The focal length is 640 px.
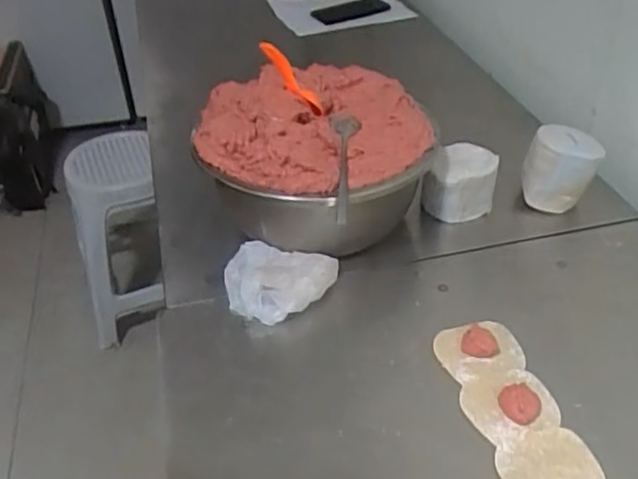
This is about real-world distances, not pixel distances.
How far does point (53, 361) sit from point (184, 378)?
1302 mm

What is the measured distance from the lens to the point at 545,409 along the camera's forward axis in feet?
1.93

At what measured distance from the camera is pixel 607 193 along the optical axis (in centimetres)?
80.2

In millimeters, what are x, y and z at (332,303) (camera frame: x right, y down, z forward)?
(15, 72, 712)

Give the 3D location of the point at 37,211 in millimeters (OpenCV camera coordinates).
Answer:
(-957, -94, 2166)

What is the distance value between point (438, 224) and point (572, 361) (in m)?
0.25

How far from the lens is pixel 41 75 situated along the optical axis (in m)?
2.42

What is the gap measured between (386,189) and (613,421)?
0.31 meters

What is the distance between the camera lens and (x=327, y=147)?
692 millimetres

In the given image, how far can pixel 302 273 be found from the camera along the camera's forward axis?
693 mm

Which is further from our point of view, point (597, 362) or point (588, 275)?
point (588, 275)

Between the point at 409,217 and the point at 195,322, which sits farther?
the point at 409,217

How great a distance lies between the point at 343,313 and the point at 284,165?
0.571 ft

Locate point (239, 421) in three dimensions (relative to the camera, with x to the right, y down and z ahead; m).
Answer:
(-0.074, 0.170, 0.596)

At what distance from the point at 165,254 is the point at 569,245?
0.49 m

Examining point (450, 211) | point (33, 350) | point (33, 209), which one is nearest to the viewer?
point (450, 211)

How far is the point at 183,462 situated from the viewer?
0.56m

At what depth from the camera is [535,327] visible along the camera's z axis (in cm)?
67.4

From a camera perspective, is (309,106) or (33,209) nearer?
(309,106)

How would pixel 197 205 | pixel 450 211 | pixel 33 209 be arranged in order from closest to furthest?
pixel 450 211
pixel 197 205
pixel 33 209

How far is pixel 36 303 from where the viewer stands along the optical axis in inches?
76.93

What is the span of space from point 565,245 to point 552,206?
78mm

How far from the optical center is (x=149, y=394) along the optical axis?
1.55 metres
